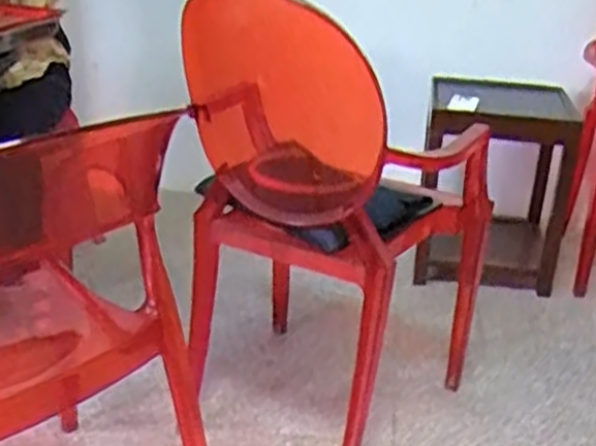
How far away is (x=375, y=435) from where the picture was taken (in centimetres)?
159.5

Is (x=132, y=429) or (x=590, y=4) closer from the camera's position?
(x=132, y=429)

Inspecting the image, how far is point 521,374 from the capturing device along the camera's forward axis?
1816 millimetres

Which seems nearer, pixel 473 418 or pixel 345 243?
pixel 345 243

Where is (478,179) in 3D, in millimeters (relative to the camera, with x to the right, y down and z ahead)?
(343, -83, 1514)

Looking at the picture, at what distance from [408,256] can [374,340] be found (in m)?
0.832

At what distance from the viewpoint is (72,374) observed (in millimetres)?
1119

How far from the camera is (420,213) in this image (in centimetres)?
146.5

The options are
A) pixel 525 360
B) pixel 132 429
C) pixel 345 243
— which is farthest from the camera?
pixel 525 360

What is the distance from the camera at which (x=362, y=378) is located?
1.404 metres

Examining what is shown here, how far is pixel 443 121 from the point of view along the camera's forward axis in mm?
2077

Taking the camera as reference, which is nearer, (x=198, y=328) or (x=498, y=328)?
(x=198, y=328)

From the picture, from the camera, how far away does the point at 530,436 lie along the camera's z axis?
5.312 ft

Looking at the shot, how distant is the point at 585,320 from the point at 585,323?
0.019 meters

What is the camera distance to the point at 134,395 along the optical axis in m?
1.710

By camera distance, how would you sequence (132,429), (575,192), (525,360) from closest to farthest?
(132,429)
(525,360)
(575,192)

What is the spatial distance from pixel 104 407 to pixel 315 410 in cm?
43.2

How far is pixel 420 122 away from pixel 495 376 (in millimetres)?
984

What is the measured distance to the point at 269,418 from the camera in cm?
165.7

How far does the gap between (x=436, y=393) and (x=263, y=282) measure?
0.598 metres

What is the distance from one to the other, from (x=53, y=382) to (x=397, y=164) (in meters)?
1.013

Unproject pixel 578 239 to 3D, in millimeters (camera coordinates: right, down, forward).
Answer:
(801, 45, 2260)

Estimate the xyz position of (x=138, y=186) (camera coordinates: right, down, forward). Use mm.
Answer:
(-229, -53, 1175)
